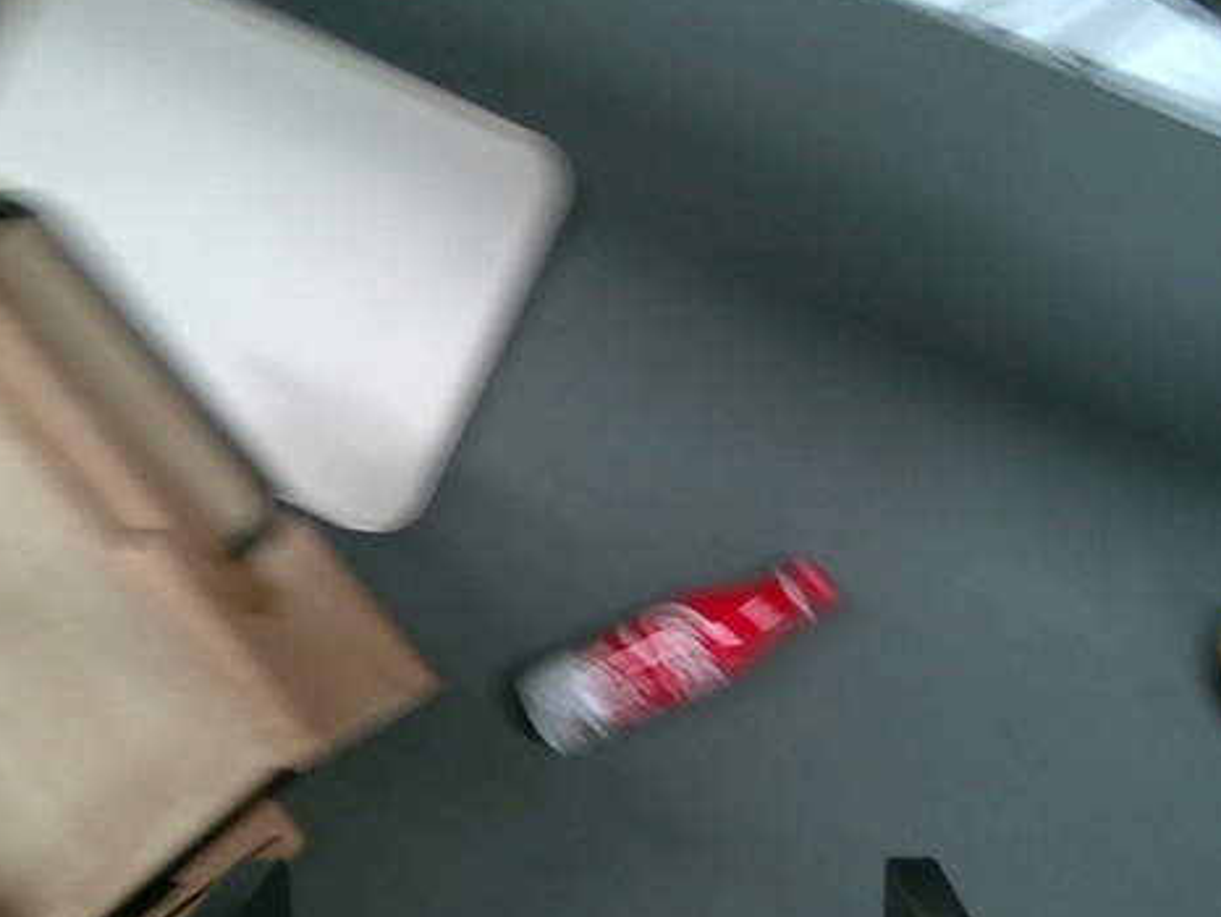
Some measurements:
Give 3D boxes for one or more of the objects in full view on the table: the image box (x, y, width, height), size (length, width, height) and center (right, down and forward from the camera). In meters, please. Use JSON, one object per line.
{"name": "red bottle", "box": [516, 555, 322, 200], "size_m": [0.194, 0.058, 0.024], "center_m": [0.041, 0.114, 0.597]}

